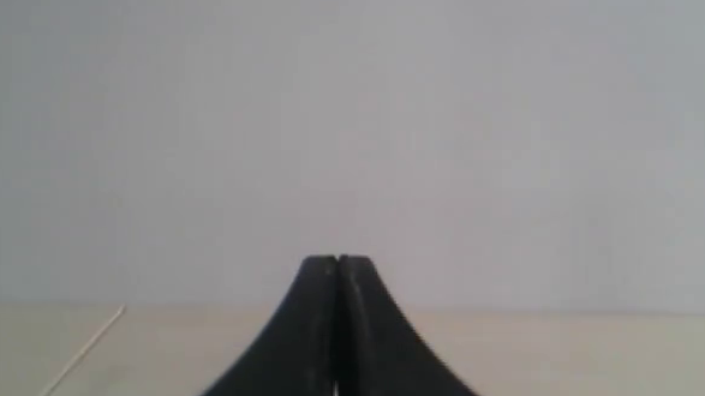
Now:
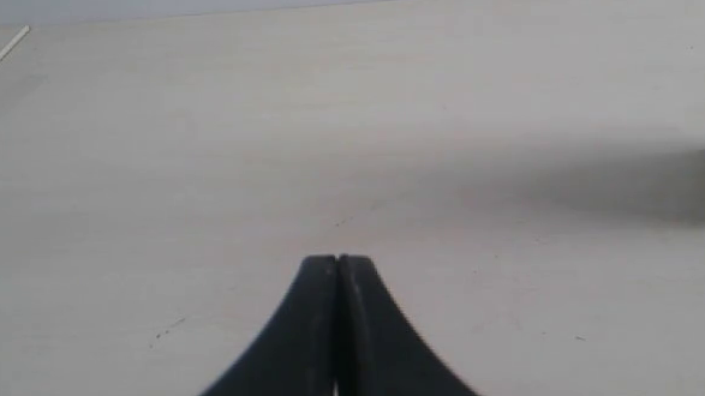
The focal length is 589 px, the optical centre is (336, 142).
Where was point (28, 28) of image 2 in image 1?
[124, 308]
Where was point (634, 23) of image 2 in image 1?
[699, 366]
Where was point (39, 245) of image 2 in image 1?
out of view
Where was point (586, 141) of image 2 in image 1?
out of view
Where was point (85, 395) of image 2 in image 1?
out of view
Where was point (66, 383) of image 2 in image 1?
out of view
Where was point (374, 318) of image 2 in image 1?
on the gripper
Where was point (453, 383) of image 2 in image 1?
on the gripper
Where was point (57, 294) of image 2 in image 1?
out of view
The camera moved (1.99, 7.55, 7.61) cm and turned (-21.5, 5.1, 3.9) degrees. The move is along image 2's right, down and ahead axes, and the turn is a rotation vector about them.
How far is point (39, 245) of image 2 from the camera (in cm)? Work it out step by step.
In image 1: out of view, so can't triangulate
Depth by eye ≈ 39.4 cm
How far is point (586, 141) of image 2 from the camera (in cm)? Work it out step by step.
In image 1: out of view, so can't triangulate
Depth by eye ≈ 42.9 cm
